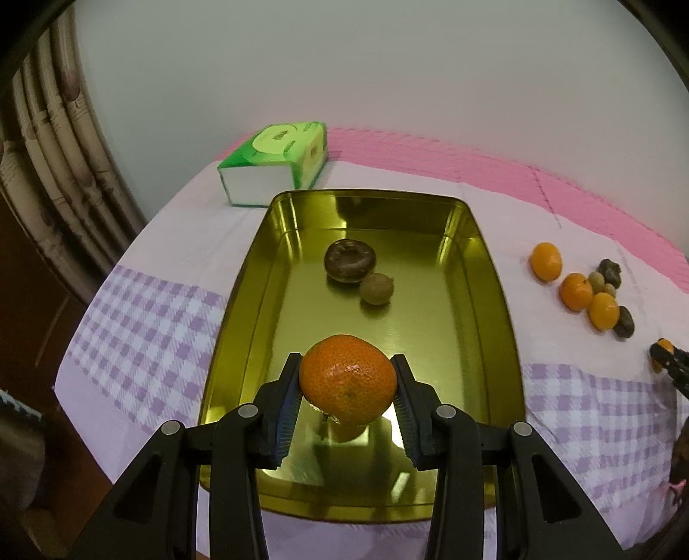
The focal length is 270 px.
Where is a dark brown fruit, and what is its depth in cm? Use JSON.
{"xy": [350, 259], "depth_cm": 21.1}
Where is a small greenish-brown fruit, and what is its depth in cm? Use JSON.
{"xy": [377, 287], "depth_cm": 19.6}
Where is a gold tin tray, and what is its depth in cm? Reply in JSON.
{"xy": [495, 302], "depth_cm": 16.2}
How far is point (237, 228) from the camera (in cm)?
27.2
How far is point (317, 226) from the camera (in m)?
0.26
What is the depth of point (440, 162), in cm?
35.4
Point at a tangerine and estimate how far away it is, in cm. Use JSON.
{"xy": [348, 379], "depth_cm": 9.1}
